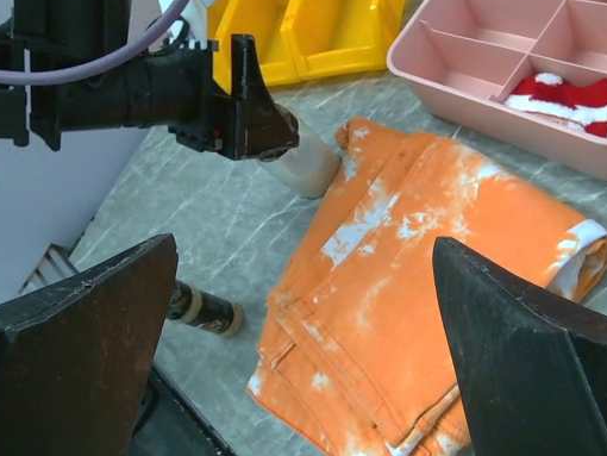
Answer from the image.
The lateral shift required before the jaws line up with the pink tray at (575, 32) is 23.3 centimeters to the right.
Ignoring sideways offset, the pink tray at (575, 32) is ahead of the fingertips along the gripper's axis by 29.4 centimeters.
